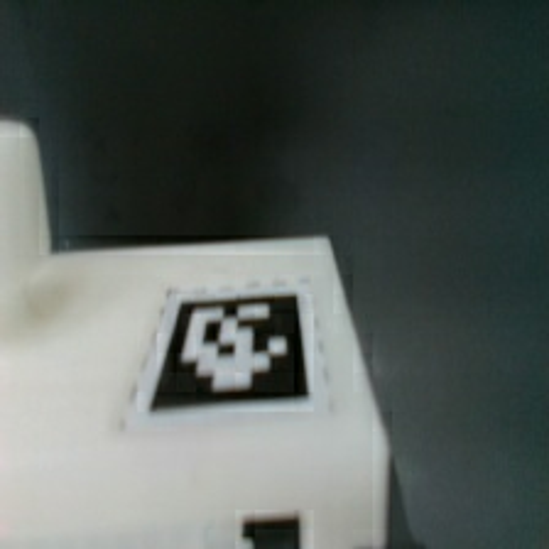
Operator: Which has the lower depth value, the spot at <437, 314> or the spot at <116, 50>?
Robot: The spot at <116, 50>
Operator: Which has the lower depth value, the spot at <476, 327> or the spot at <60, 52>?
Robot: The spot at <60, 52>
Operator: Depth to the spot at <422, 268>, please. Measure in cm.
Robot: About 14 cm
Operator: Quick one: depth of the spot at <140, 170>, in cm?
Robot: About 13 cm
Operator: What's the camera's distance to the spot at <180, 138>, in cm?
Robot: About 12 cm
